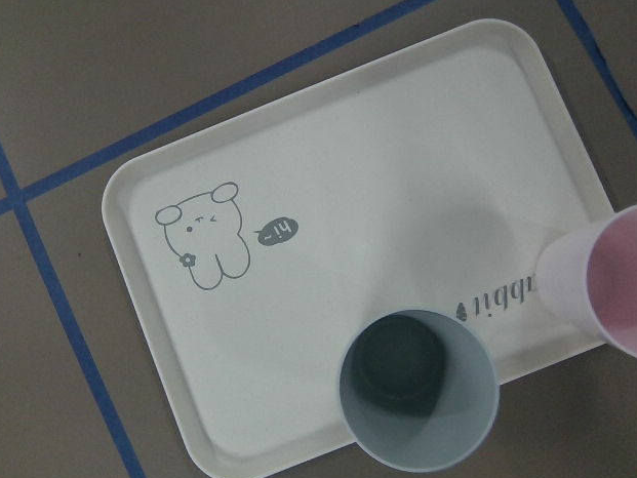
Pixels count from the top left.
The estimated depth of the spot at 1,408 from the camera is 320 millimeters.
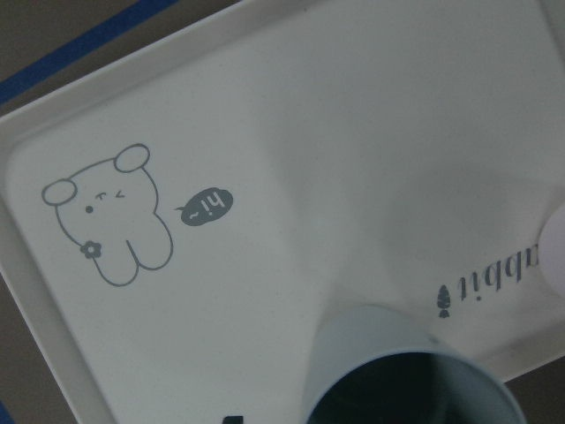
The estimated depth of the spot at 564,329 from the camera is 213 millimeters.
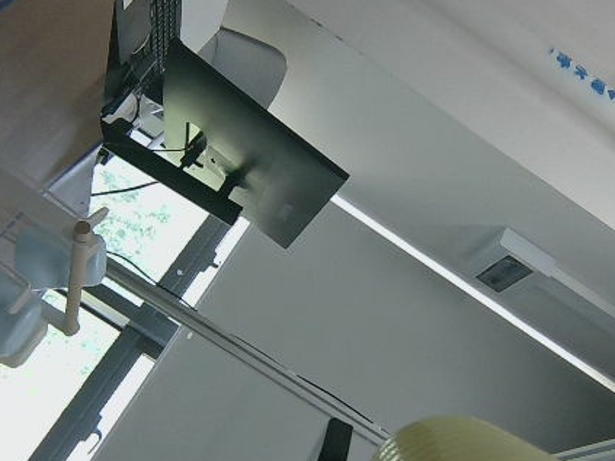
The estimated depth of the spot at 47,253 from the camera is 685 millimeters.
